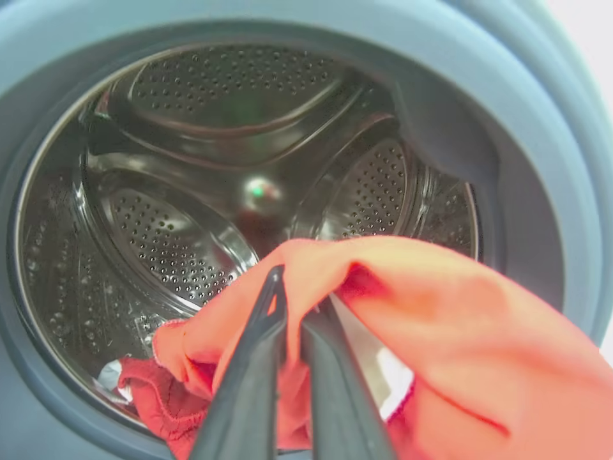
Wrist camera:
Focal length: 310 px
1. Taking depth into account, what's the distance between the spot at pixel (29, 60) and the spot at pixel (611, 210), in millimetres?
190
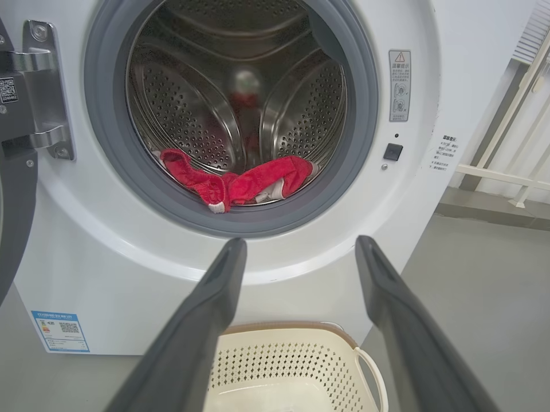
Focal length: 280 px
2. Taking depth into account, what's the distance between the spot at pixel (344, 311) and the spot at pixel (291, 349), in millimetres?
121
